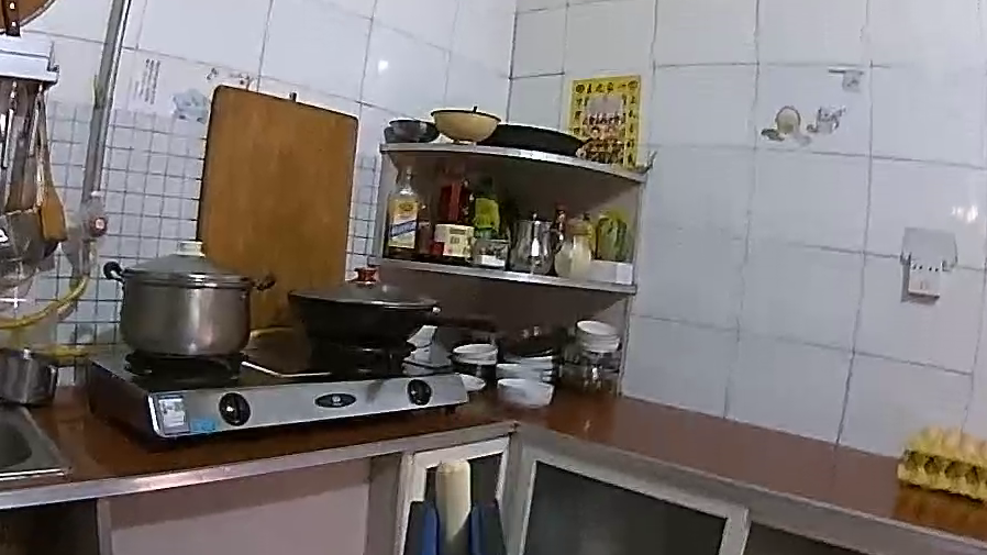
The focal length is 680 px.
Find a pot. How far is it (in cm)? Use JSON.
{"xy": [355, 313], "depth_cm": 135.3}
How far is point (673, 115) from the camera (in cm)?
180.6
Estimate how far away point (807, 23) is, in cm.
150.4
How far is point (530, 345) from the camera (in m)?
2.038
